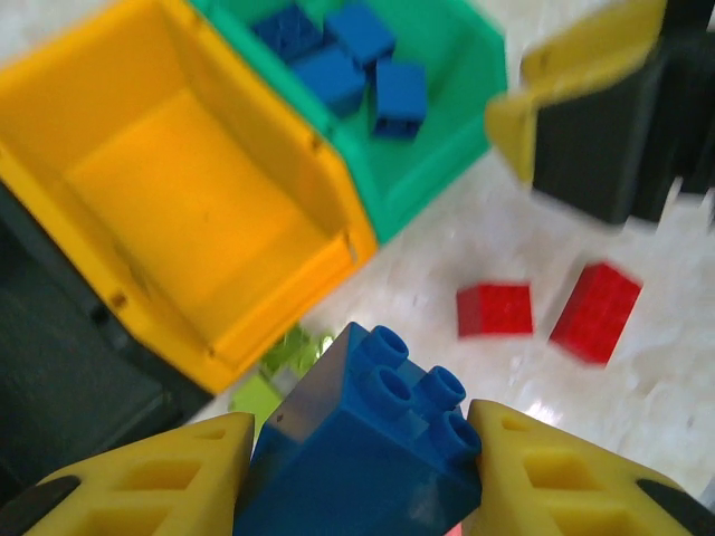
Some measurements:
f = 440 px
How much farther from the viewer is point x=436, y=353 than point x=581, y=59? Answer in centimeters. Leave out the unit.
7.7
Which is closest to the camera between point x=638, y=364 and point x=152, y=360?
point x=152, y=360
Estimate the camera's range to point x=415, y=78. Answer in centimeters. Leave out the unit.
27.9
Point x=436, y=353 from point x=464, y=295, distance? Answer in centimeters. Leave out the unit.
4.1
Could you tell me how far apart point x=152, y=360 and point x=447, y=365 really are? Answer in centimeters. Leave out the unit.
17.4
